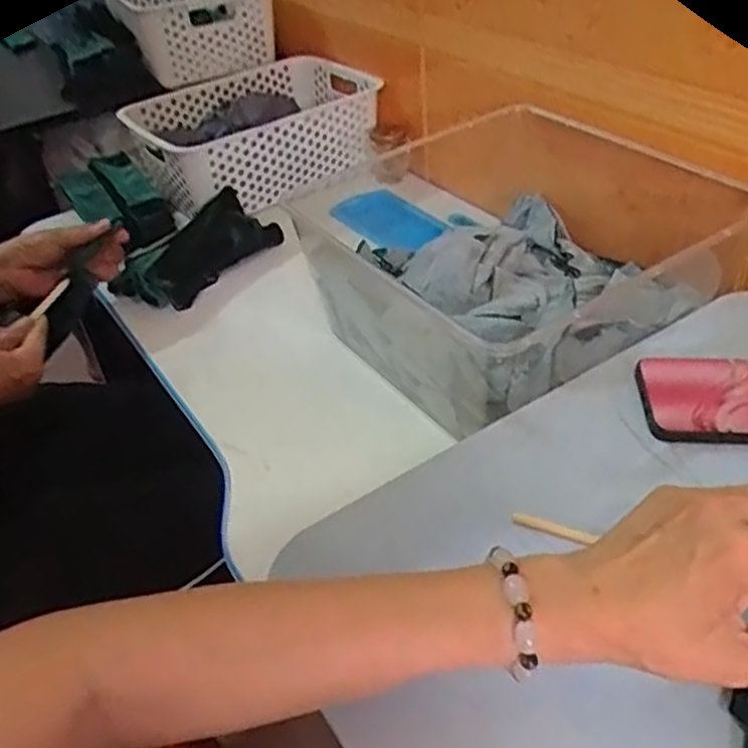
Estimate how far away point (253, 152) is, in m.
0.898
